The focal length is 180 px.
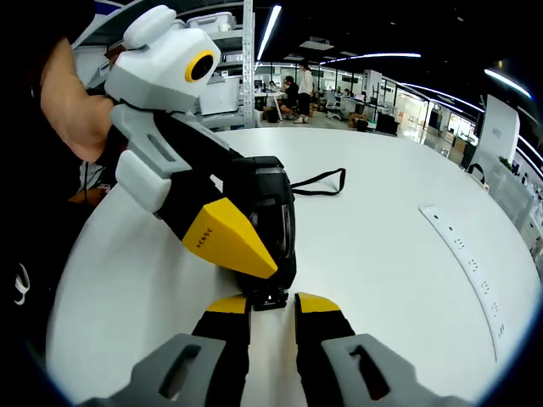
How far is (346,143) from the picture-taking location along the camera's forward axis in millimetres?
431

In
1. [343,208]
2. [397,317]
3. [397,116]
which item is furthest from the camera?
[397,116]

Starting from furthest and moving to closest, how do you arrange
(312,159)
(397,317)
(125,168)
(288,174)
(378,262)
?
(312,159), (288,174), (378,262), (397,317), (125,168)

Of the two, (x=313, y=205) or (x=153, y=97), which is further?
(x=313, y=205)

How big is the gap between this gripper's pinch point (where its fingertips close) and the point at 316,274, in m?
0.038

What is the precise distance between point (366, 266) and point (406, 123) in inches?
236.15

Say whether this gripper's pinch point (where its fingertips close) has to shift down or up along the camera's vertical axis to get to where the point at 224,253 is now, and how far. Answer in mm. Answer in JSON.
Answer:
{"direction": "up", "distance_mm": 41}

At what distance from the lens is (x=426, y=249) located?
153 millimetres

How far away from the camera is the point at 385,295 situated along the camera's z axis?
121 millimetres

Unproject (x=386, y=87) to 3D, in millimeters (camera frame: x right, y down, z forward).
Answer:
(3474, -3783, 3777)

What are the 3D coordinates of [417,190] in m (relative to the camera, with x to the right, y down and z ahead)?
(0.271, -0.037, 0.258)

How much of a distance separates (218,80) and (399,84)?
5.957 metres

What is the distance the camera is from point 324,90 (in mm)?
4441

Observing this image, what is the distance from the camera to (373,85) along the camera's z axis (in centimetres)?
359.3

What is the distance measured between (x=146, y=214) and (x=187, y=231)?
189mm

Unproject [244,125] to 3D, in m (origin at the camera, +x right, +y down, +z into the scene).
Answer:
(-0.173, -0.491, 0.961)

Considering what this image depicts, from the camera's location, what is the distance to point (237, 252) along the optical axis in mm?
81

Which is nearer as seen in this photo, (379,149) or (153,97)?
(153,97)

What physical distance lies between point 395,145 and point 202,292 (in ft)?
2.207

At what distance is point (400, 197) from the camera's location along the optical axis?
0.772 ft

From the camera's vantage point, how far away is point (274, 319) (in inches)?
4.46

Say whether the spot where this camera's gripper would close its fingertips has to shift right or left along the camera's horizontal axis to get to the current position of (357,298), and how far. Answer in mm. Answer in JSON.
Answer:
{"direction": "right", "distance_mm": 64}

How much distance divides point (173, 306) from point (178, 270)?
0.120 feet

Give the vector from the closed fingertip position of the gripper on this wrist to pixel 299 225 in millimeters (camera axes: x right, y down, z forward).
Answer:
(22, -44, 65)

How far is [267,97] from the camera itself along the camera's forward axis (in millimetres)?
3547

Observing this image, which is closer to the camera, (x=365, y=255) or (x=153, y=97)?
(x=153, y=97)

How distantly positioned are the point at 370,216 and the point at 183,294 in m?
0.219
